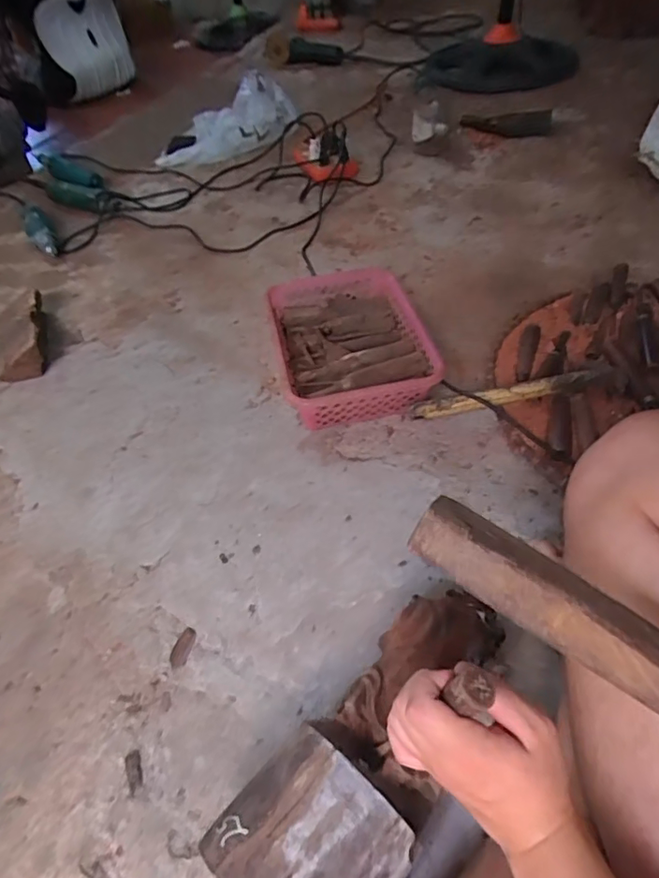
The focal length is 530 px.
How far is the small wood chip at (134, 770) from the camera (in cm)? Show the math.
Edges: (129, 751), (134, 796)
True size: about 4.3 cm
Size in pixels = sqrt((134 - 129)^2 + (796 - 751)^2) = 45 px
Distance from the camera = focal length * true size / size in pixels = 530 * 4.3 / 45 = 50.6 cm
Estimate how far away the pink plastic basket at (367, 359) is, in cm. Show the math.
Edges: (281, 376), (436, 347)
True size: about 26.1 cm
Size in pixels = sqrt((436 - 281)^2 + (376 - 347)^2) = 158 px
Distance from the camera = focal length * true size / size in pixels = 530 * 26.1 / 158 = 87.6 cm
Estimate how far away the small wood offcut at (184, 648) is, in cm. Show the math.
Edges: (191, 627), (173, 669)
True size: about 5.1 cm
Size in pixels = sqrt((191 - 173)^2 + (669 - 627)^2) = 46 px
Distance from the camera = focal length * true size / size in pixels = 530 * 5.1 / 46 = 58.8 cm
